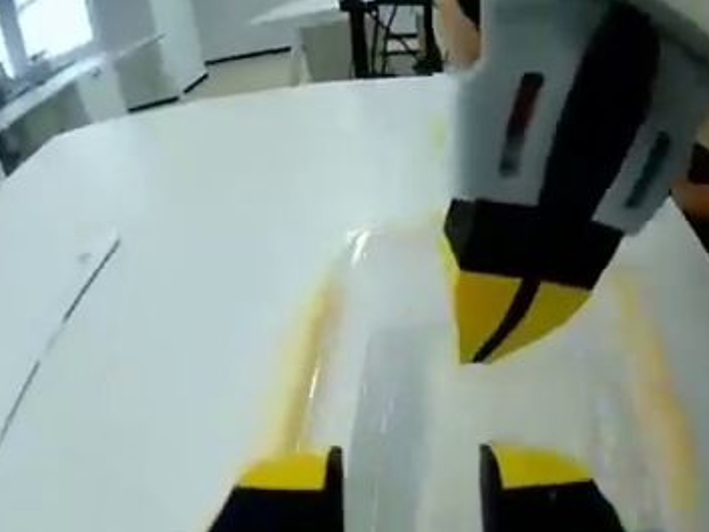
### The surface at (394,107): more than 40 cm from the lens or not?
Yes

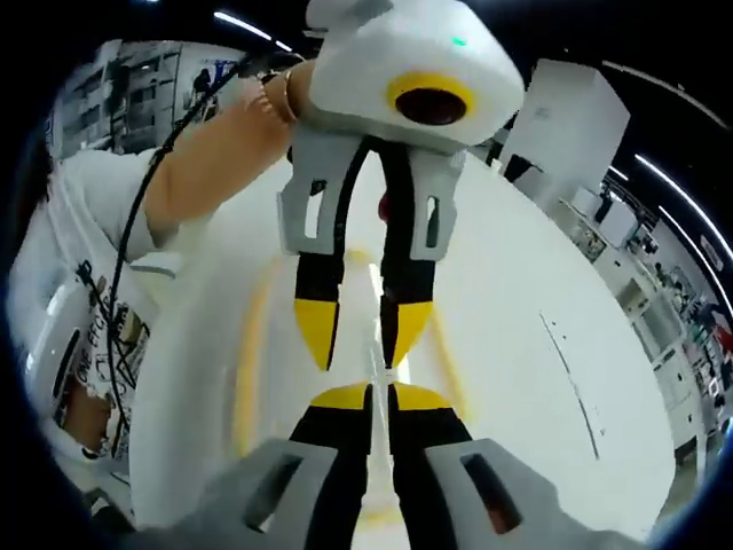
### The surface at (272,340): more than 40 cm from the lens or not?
No

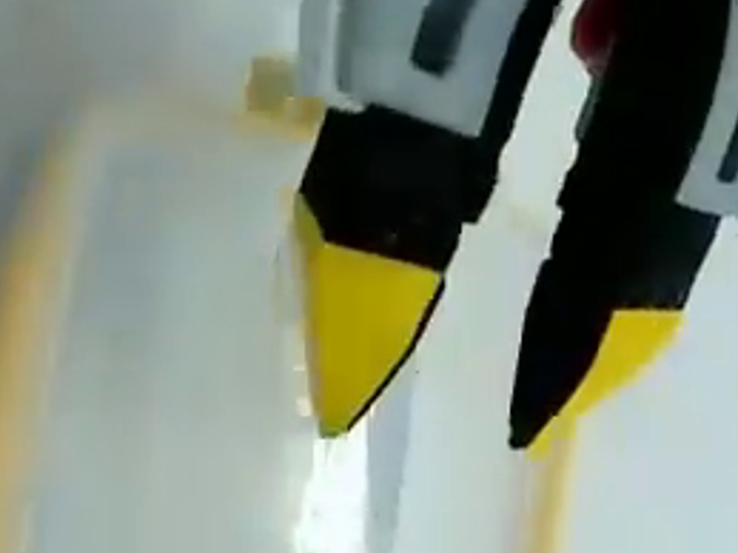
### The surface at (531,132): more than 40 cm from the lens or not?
No

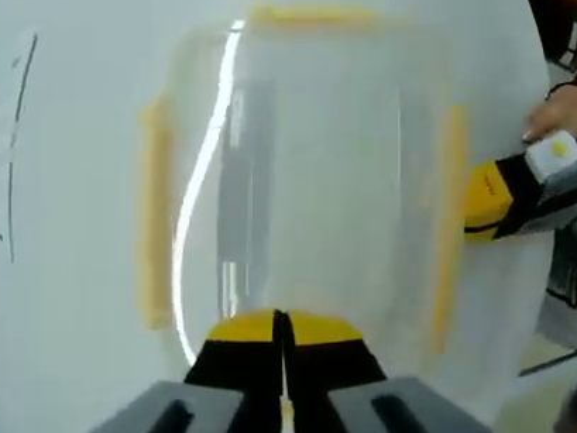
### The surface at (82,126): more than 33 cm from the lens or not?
No

